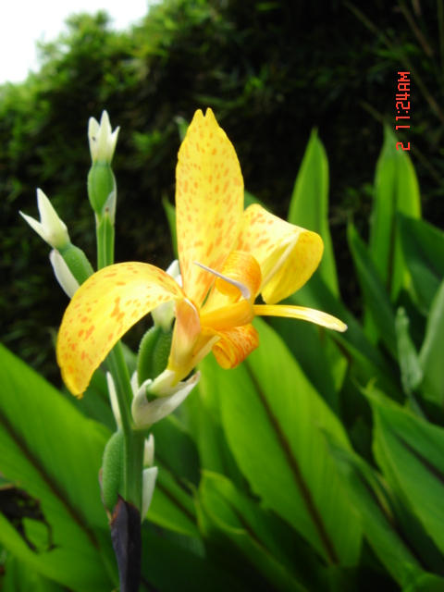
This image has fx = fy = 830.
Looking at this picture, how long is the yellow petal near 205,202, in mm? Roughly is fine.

75

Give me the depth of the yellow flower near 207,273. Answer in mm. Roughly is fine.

318

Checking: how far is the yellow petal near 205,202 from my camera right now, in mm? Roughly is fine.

317

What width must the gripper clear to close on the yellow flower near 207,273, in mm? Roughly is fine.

99

